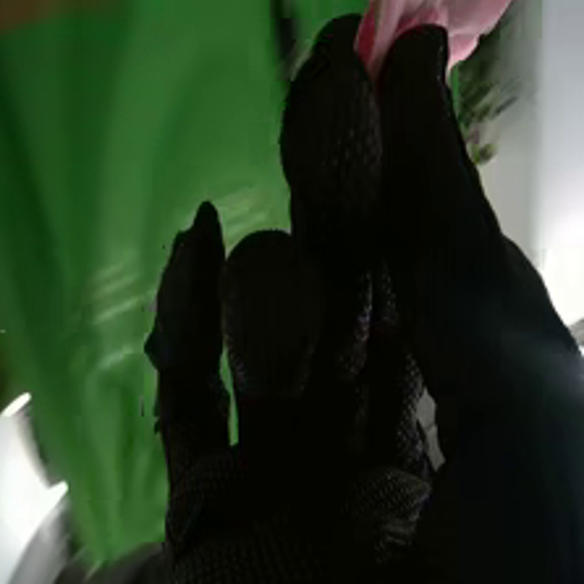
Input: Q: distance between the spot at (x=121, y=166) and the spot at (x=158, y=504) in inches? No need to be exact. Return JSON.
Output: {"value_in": 34}
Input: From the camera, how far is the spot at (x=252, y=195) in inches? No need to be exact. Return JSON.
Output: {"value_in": 48}
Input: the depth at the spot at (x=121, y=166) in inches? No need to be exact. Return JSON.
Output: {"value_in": 44}
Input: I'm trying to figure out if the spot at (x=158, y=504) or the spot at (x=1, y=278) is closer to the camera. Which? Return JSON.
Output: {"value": "spot at (x=1, y=278)"}
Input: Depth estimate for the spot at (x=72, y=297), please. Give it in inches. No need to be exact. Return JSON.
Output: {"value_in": 45}
